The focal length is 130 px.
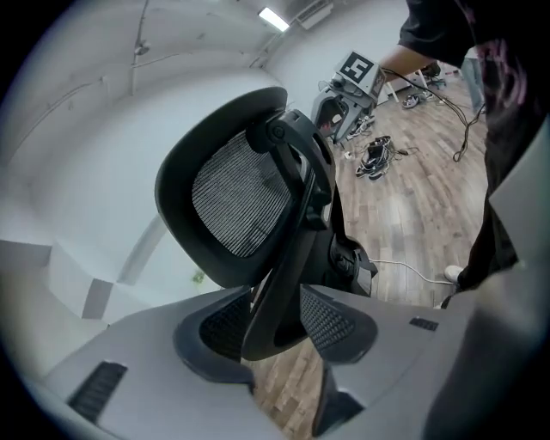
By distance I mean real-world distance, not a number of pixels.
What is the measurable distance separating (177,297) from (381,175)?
105.08 inches

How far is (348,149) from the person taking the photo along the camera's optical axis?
2102 millimetres

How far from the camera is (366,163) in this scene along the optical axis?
57.42 inches

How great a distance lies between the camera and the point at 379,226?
3.286 ft

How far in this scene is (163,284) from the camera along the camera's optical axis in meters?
1.000

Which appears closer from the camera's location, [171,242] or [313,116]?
[313,116]

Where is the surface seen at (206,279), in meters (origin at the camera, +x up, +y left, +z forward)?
(-0.679, 0.780, 1.289)

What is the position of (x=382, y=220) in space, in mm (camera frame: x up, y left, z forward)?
(-6, -992, 1004)

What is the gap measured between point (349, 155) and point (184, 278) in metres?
3.019

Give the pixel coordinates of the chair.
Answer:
(292, 223)

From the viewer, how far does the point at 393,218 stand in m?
0.933

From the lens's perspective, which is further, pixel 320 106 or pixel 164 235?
pixel 164 235

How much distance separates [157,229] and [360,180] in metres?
2.454

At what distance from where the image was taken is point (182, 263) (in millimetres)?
1176

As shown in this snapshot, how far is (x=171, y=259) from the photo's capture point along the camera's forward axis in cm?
111.0

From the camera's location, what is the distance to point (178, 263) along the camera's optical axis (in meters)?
1.146

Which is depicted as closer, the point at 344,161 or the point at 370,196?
the point at 370,196

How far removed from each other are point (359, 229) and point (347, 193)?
586mm
